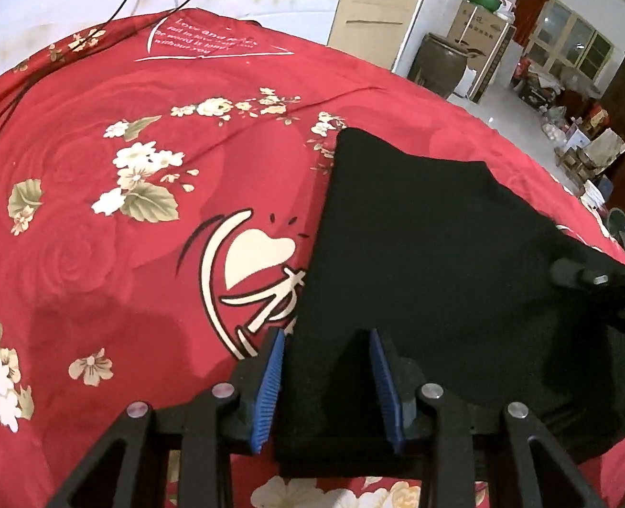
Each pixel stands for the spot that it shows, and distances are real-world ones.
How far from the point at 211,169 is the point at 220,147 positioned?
0.024 metres

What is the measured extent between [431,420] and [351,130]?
199mm

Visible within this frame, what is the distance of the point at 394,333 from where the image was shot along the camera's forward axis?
12.7cm

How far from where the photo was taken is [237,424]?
6.9 cm

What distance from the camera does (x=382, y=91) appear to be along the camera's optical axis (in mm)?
286

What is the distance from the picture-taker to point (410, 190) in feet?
0.592

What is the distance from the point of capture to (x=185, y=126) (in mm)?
192

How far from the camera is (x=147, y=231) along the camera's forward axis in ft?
0.460

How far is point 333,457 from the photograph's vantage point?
91mm

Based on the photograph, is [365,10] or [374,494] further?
[365,10]

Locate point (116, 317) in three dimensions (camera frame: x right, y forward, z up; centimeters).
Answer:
(-9.2, 11.3, -2.9)

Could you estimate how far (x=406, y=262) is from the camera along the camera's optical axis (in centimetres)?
14.9

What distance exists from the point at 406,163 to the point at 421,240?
0.067m

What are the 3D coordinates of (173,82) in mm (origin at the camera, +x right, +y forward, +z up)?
(-135, 226, 164)

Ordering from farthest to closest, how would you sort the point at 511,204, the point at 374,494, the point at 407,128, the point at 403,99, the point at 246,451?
the point at 403,99 > the point at 407,128 > the point at 511,204 > the point at 374,494 > the point at 246,451

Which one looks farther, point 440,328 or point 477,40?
point 477,40

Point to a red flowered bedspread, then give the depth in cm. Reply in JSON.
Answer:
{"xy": [90, 225], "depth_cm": 13.3}

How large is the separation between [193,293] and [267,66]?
26.8 centimetres
